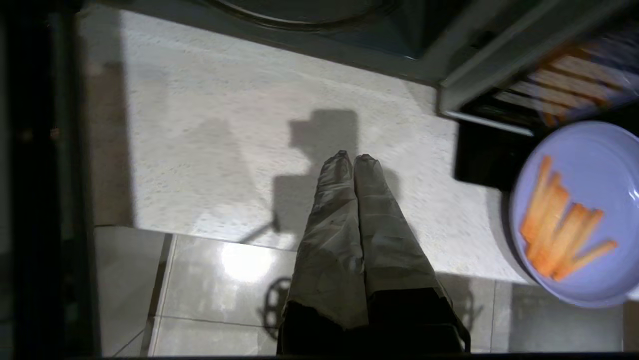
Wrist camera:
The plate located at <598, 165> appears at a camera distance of 38.1 cm.
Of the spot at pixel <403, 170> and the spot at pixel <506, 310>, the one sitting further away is the spot at pixel <506, 310>.
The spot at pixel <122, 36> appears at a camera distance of 32.8 cm.
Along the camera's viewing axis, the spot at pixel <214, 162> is 33.0 cm out.
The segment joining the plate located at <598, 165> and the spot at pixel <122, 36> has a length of 55.1 cm.
